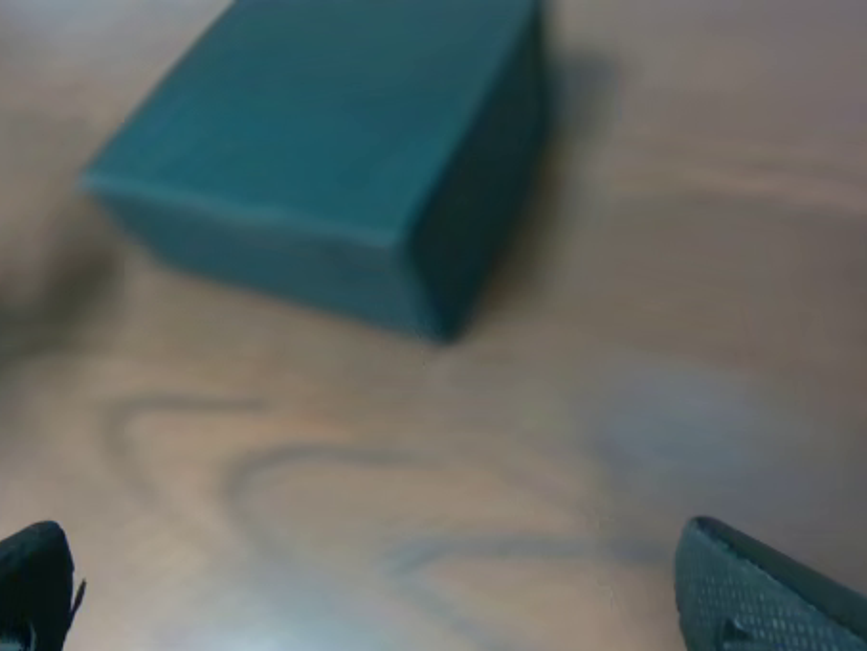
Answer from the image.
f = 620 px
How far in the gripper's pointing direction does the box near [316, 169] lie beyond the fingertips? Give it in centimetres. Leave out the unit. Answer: 21.0
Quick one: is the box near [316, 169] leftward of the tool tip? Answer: yep
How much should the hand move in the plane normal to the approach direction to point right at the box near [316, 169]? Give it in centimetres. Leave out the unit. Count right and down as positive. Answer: [-2.2, -2.6]
